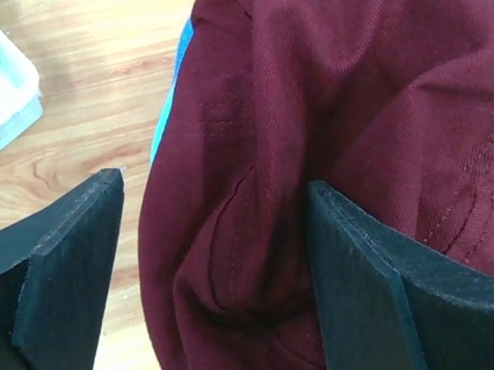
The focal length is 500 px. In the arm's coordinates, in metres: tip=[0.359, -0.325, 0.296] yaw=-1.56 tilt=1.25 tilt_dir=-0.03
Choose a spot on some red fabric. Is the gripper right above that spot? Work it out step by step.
Red fabric: at (429, 63)
Where the gripper would land: (212, 187)
Offset right in the image ≈ 0.048 m
Offset up in the image ≈ 0.024 m
Image right, in the arm's axes = (cos(yaw), sin(yaw)) = (cos(-1.56), sin(-1.56)) = (0.011, -1.000)
Image up, in the arm's axes = (-sin(yaw), cos(yaw)) = (1.000, 0.011)
Move = offset right * image right + offset up * image up = 0.048 * (0.011, -1.000) + 0.024 * (1.000, 0.011) = (0.025, -0.048) m
Target = tip + move = (0.359, -0.325) + (0.025, -0.048) = (0.384, -0.373) m
Length of the move = sqrt(0.025^2 + (-0.048)^2) = 0.054 m
Lined up (within 0.02 m)? 0.054 >= 0.02, so no
